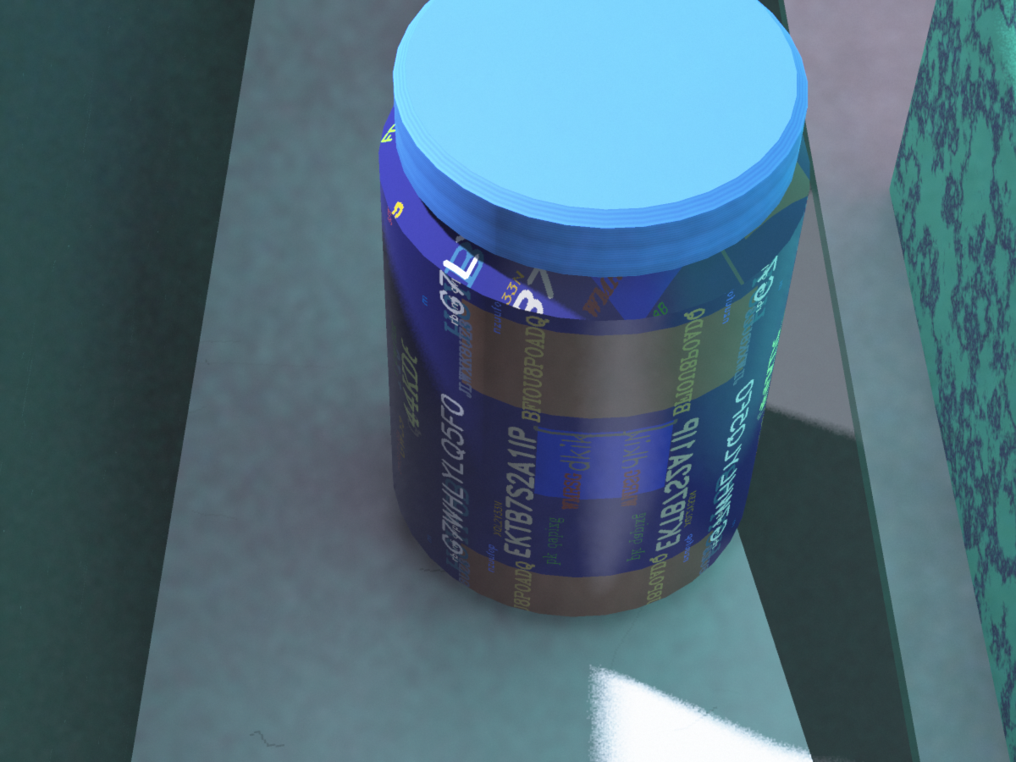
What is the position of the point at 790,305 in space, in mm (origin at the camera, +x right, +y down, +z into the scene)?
(63, -17, 431)

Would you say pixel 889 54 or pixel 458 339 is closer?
pixel 458 339

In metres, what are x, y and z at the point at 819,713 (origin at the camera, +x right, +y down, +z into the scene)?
(0.059, 0.063, 0.366)

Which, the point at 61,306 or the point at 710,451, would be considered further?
the point at 710,451

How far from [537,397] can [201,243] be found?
0.13 m

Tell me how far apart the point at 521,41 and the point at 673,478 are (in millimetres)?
82

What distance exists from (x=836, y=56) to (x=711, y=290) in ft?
4.57

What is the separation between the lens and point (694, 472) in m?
0.34

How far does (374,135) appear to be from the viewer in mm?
460

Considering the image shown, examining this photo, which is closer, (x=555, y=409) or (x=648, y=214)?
(x=648, y=214)

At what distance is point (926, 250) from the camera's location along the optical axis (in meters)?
1.43

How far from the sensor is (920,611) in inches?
51.20

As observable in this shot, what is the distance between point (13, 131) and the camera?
0.26 meters

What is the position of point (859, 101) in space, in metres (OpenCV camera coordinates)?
(0.295, -0.234, 1.615)

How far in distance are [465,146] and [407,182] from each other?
0.068 feet

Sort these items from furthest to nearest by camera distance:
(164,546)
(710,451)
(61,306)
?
(164,546)
(710,451)
(61,306)

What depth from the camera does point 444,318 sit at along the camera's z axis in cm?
31.7

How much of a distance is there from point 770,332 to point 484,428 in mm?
52

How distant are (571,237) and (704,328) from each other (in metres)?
0.03

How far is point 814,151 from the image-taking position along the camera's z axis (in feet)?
5.17

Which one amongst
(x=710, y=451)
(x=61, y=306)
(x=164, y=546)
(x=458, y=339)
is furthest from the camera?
(x=164, y=546)

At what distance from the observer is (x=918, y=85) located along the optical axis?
4.768ft

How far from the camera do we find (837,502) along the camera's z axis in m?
0.40
